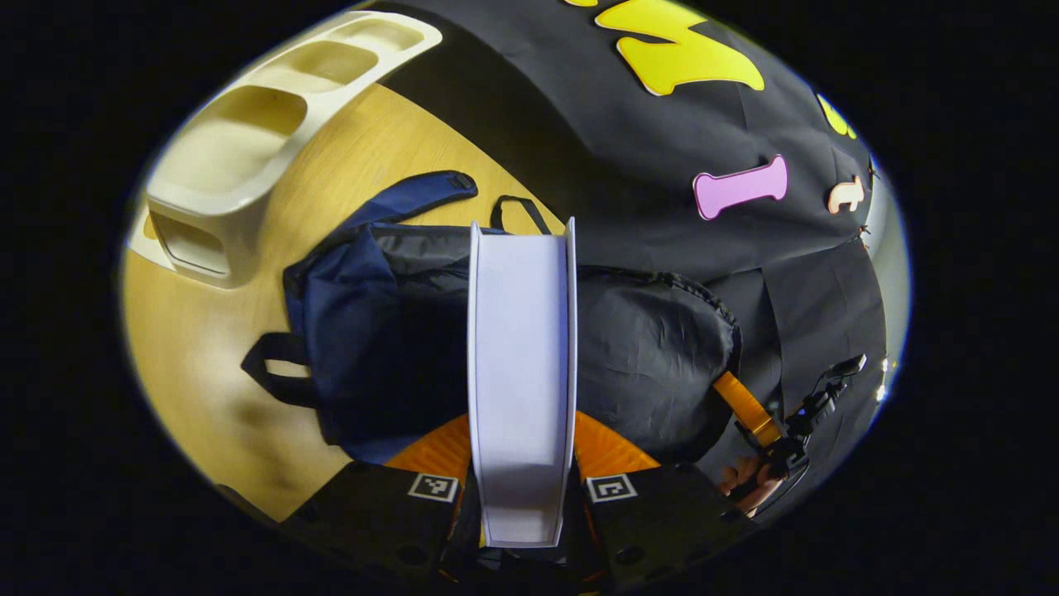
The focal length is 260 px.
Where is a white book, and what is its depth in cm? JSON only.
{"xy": [524, 271], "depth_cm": 10.4}
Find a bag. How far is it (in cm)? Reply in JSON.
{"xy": [376, 286], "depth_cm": 19.3}
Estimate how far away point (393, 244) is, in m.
0.206
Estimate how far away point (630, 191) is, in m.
0.497
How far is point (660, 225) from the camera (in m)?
0.593
